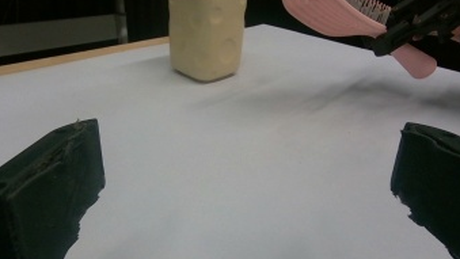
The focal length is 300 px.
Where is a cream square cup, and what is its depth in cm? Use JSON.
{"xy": [206, 8], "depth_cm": 34.5}
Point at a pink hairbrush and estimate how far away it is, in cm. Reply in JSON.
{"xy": [324, 0], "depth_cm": 28.4}
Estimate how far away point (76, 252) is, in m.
0.171
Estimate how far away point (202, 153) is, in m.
0.263
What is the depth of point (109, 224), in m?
0.190
